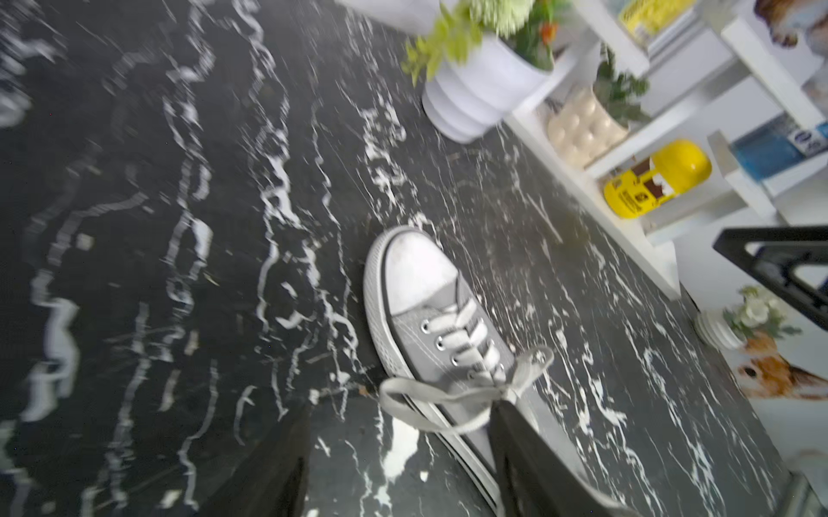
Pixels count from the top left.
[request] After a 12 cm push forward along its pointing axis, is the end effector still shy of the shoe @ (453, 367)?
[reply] no
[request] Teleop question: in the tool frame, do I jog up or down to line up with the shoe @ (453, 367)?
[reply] down
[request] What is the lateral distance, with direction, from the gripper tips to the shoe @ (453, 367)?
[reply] right: 3.2 cm
